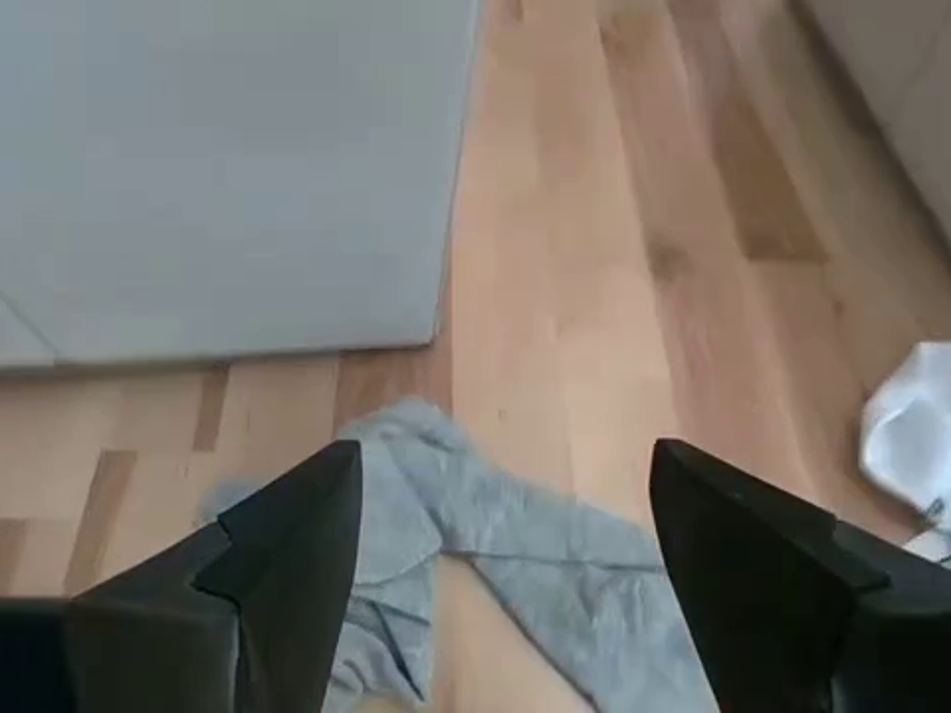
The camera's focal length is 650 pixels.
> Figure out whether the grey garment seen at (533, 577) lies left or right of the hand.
right
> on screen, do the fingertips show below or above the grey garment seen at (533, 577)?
above
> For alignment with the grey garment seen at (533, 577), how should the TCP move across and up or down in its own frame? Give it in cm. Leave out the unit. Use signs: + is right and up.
[2, -9]
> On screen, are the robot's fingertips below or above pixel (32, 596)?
above
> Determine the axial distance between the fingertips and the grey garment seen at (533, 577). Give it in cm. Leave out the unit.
8
